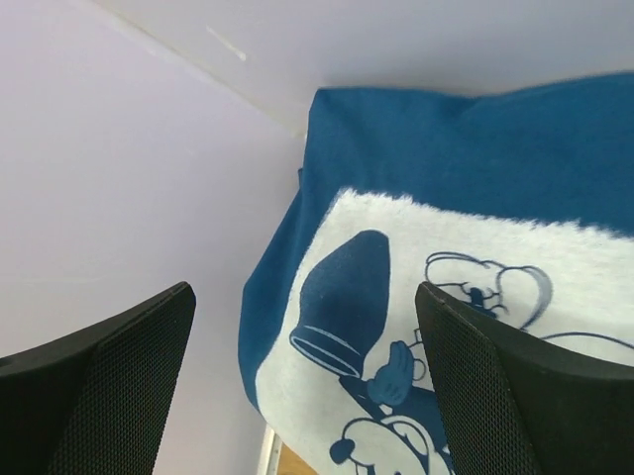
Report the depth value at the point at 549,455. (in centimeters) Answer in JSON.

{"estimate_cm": 6.6}

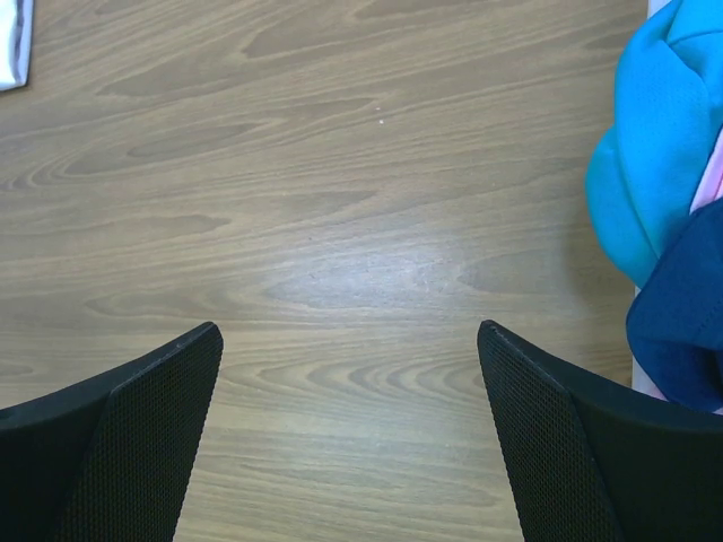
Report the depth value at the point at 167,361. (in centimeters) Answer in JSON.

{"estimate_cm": 11.0}

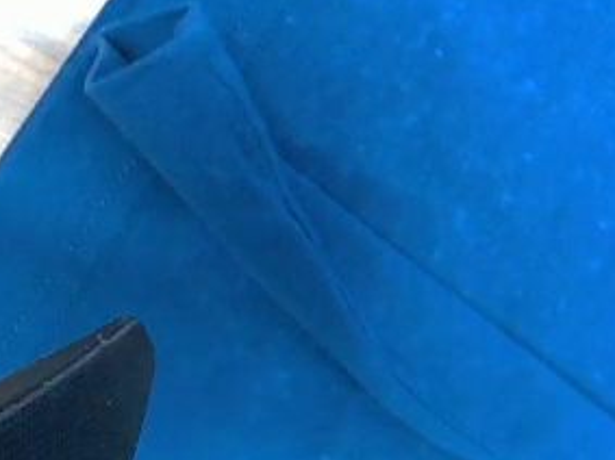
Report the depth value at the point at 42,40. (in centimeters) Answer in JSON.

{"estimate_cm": 17.7}

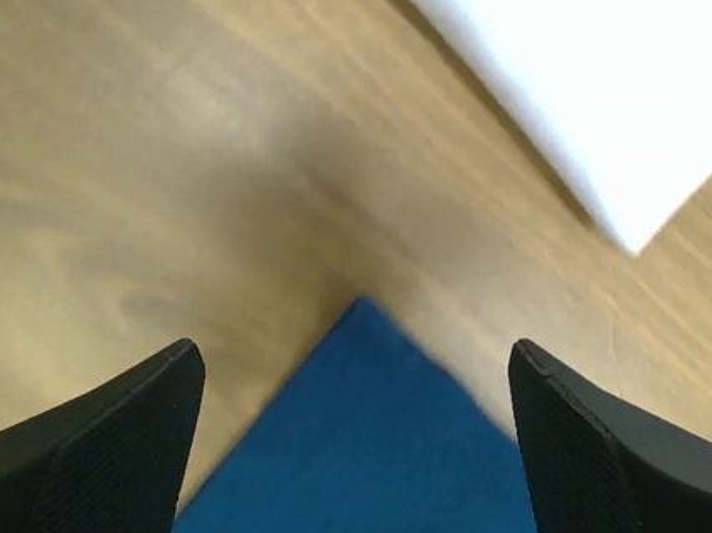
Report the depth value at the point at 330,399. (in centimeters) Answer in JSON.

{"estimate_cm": 20.0}

